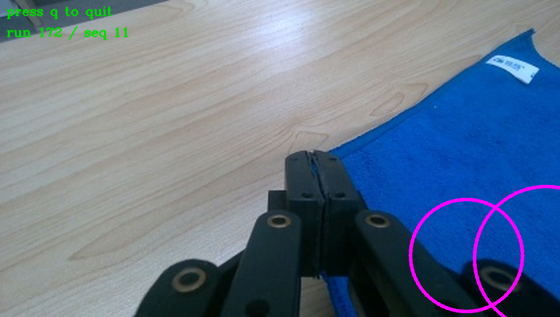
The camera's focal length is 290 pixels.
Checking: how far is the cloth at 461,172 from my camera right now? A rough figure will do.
18 cm.
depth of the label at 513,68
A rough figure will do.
24 cm.
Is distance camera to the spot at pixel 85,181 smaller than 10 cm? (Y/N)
N.
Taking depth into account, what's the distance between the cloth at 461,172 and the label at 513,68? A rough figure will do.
13 cm.
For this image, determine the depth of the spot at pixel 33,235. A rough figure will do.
14 cm.
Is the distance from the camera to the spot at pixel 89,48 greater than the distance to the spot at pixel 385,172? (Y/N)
Y.
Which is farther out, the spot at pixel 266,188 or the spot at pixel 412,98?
The spot at pixel 412,98.
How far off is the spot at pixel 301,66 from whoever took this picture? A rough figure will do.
22 cm.
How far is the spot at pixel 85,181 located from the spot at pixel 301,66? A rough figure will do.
16 cm.
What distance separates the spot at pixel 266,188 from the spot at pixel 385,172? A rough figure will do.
7 cm.
